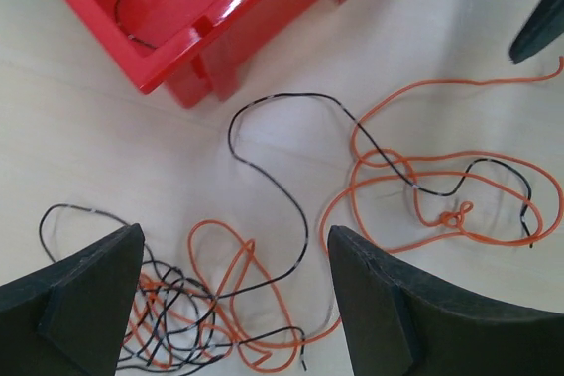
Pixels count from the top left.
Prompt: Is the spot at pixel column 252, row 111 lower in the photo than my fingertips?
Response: No.

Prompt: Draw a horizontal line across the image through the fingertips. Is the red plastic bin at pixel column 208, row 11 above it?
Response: Yes.

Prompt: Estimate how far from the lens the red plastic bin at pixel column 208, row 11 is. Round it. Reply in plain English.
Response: It's about 15 cm away.

